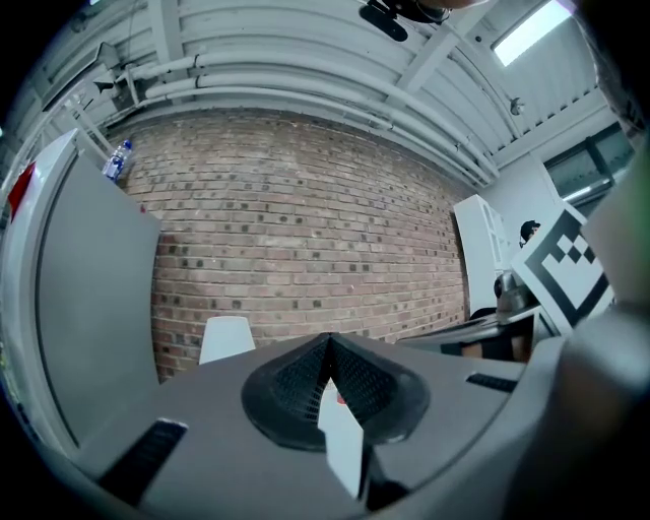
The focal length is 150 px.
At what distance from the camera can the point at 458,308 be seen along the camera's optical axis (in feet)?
3.346

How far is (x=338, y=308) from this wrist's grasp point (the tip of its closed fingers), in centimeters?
65.0

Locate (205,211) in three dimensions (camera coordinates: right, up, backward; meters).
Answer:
(-0.592, 0.222, -0.618)

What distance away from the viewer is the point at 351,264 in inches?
31.29

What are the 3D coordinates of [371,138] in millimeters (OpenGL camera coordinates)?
(376, 1017, -1095)

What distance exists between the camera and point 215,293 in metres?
0.573

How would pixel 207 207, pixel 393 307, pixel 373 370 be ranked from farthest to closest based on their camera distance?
pixel 393 307 → pixel 207 207 → pixel 373 370

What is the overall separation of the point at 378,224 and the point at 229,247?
2.694 ft

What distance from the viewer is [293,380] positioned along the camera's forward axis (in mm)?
62

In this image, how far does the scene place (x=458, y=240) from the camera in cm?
118.8

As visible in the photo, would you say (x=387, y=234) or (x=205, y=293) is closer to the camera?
(x=205, y=293)

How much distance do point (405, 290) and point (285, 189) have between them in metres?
0.911

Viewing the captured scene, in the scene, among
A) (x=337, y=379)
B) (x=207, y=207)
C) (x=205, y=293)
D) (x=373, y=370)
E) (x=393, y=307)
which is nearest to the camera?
(x=373, y=370)

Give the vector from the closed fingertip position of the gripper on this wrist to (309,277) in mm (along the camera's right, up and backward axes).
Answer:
(-92, -43, -605)

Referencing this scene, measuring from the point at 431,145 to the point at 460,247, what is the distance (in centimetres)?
104.8

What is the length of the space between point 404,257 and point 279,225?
767mm

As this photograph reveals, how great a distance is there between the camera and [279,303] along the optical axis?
0.651 meters

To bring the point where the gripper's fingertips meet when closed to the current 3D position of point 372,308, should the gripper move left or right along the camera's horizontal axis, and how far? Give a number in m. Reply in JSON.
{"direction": "right", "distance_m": 0.233}

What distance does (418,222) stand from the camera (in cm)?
103.3

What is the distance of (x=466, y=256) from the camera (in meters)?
1.055

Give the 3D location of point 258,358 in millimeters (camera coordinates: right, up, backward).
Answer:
(-34, -51, -65)

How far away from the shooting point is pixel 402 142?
123.1cm

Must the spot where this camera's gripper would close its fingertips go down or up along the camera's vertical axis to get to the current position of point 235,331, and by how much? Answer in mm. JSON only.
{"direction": "down", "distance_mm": 192}

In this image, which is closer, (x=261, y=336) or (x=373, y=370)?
(x=373, y=370)

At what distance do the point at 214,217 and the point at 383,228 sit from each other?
930 millimetres

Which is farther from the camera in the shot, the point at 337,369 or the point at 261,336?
the point at 261,336

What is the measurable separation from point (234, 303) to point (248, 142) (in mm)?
924
